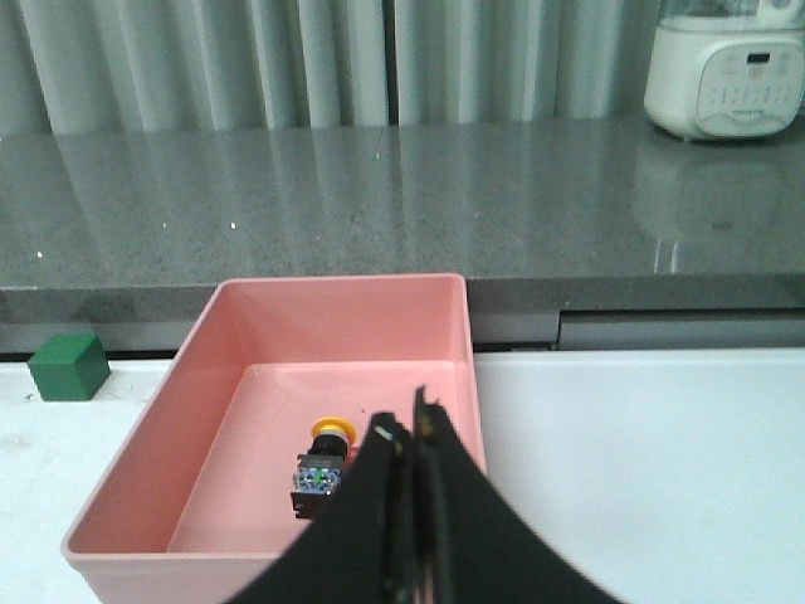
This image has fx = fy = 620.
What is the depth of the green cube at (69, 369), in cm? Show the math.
Physical size ≈ 6.4 cm
Opposite edges: (69, 335), (69, 399)
Size in the image = 399 - 335 = 64 px
Depth = focal length * physical size / size in the image = 620 * 6.4 / 64 = 62.0 cm
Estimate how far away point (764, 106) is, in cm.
88.3
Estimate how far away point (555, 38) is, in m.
1.10
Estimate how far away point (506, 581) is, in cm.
6.4
